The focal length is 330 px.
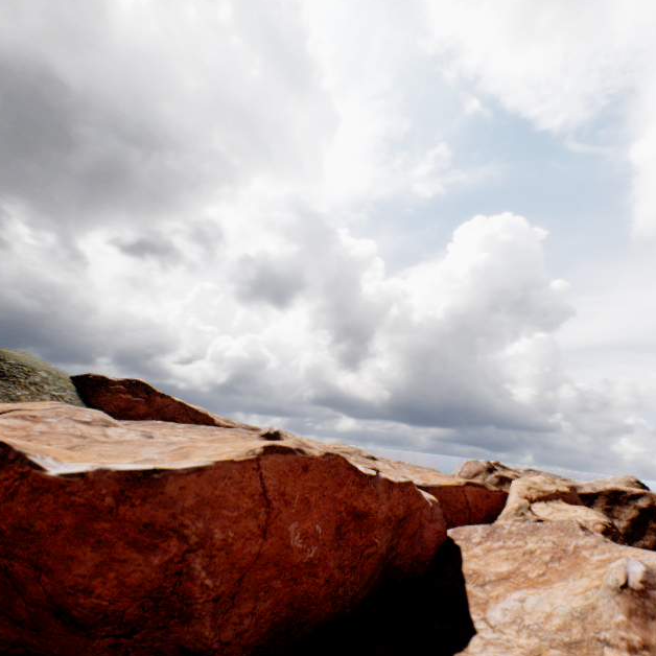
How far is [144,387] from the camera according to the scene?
179 ft

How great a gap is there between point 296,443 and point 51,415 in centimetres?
1471

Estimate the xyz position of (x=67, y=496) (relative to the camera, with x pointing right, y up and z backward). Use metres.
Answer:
(-7.97, -5.20, -10.16)

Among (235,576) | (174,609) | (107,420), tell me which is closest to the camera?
(174,609)

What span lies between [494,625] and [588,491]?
3642 centimetres

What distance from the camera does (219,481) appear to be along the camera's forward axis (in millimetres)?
12134

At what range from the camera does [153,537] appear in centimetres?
1072

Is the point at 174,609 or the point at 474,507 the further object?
the point at 474,507

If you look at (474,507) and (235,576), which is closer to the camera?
(235,576)

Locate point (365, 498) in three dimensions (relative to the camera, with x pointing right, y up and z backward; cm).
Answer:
(199, -922, -1790)

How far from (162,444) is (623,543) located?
3863 centimetres

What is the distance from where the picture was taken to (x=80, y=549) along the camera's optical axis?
10270mm

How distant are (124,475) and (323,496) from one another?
8593 mm

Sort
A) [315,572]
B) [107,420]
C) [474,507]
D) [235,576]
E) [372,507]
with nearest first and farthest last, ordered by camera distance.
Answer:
[235,576], [315,572], [372,507], [107,420], [474,507]

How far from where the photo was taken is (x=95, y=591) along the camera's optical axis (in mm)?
10416

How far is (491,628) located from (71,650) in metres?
17.7

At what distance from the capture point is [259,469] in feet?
44.0

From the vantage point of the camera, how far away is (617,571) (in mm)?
14461

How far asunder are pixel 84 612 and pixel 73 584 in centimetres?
113

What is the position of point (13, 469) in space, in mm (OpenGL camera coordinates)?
(-9620, -4362, -10135)

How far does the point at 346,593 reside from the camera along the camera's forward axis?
17018 millimetres

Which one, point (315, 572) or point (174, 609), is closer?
point (174, 609)

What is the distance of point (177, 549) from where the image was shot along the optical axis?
11128mm
